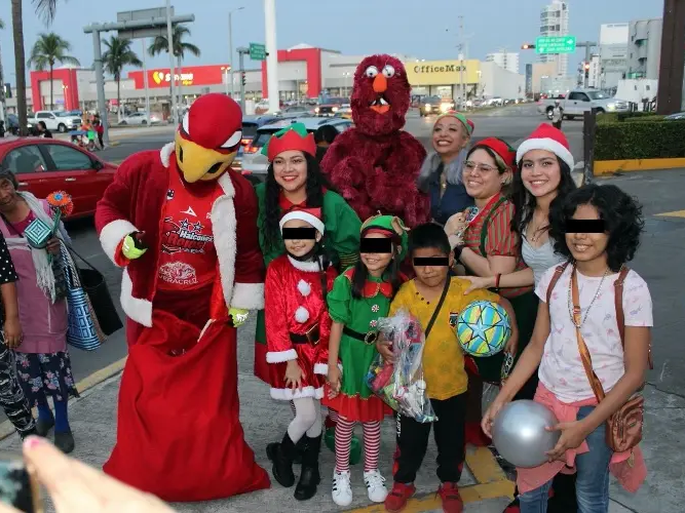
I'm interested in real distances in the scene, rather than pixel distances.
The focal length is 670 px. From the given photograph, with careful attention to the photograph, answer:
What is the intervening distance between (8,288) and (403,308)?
199 centimetres

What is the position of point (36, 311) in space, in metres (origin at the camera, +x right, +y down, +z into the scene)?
(-1.73, 0.31, 3.80)

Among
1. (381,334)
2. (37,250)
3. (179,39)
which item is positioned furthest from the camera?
(179,39)

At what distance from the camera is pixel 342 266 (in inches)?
136

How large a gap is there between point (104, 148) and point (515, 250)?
29460 millimetres

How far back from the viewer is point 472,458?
12.3 feet

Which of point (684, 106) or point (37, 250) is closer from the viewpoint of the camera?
point (37, 250)

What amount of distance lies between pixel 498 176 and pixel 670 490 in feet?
5.78

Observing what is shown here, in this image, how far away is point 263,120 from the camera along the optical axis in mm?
16305

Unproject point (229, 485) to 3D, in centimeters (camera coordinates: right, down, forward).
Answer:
(-56, 113, 330)

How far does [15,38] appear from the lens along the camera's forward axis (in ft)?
64.9

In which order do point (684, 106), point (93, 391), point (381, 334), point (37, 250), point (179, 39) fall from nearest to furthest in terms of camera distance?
point (381, 334)
point (37, 250)
point (93, 391)
point (684, 106)
point (179, 39)

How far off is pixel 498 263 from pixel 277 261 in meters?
1.08

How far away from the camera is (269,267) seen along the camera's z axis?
3344mm

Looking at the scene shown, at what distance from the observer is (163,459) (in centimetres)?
321

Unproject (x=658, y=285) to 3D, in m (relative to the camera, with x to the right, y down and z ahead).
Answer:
(3.21, 0.30, 6.74)

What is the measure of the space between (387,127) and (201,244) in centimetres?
145

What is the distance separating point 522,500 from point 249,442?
1787mm

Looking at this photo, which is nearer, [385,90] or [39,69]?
[385,90]

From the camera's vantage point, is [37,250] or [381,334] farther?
[37,250]

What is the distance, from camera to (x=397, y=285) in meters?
3.25

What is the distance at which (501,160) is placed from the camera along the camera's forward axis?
3374 millimetres

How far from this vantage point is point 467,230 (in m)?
3.35
